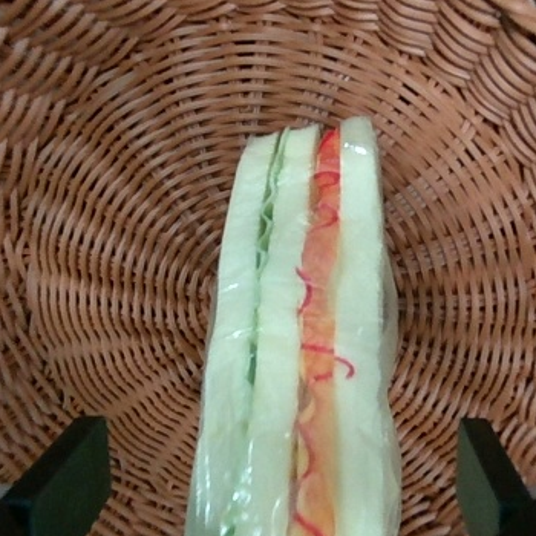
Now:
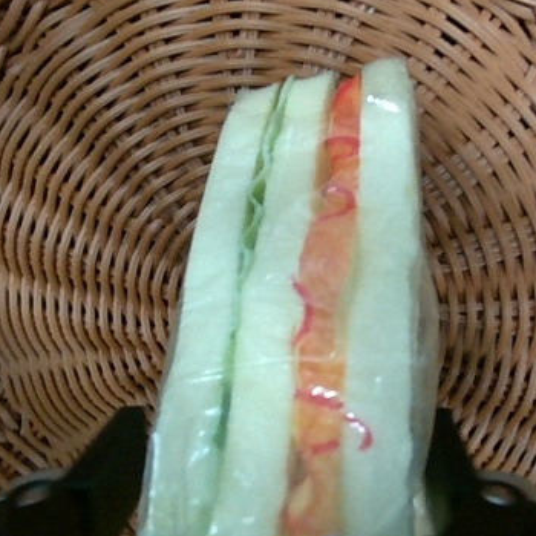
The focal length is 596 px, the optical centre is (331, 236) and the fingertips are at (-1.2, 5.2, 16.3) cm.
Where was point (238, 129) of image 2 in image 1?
[249, 166]
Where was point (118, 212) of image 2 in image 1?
[152, 227]
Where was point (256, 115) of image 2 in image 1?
[263, 156]
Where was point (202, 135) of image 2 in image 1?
[219, 169]
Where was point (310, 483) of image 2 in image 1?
[314, 400]
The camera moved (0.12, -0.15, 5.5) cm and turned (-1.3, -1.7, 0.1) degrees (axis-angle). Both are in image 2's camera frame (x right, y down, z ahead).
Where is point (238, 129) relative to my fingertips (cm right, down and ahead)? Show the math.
Match in image 1: (249, 166)
Lens distortion: small
Without the rotation = (249, 166) rotated by (1.3, 1.7, -0.1) degrees = (267, 153)
Parallax in x = 267 - 238 = 29 px
Pixels from centre = 267 - 331 = -64 px
Depth = (focal length * move right - pixels from centre * move ahead) / parallax = (596 * 0.12 - (-64) * 5.5) / 29 = (71.52 - (-352)) / 29 = 423.52 / 29 = 14.6 cm
Right of the camera = (x - centre x) * depth / focal length = (238 - 331) * 14.6 / 596 = -2.3 cm
Down from the camera = (y - centre y) * depth / focal length = (129 - 236) * 14.6 / 596 = -2.6 cm
Offset = (right, down, depth) - fingertips = (-2.3, -2.6, 14.6) - (-1.2, 5.2, 16.3) = (-1.1, -7.8, -1.7) cm
Would the fingertips close on that exact spot? no
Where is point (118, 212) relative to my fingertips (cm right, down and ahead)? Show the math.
Match in image 1: (152, 227)
Lens distortion: small
Without the rotation = (152, 227) rotated by (1.3, 1.7, -0.1) degrees = (171, 214)
Parallax in x = 171 - 118 = 53 px
Pixels from centre = 171 - 331 = -160 px
Depth = (focal length * move right - pixels from centre * move ahead) / parallax = (596 * 0.12 - (-160) * 5.5) / 53 = (71.52 - (-880)) / 53 = 951.52 / 53 = 18.0 cm
Right of the camera = (x - centre x) * depth / focal length = (118 - 331) * 18.0 / 596 = -6.4 cm
Down from the camera = (y - centre y) * depth / focal length = (212 - 236) * 18.0 / 596 = -0.7 cm
Offset = (right, down, depth) - fingertips = (-6.4, -0.7, 18.0) - (-1.2, 5.2, 16.3) = (-5.2, -5.9, 1.7) cm
Would the fingertips close on that exact spot? no
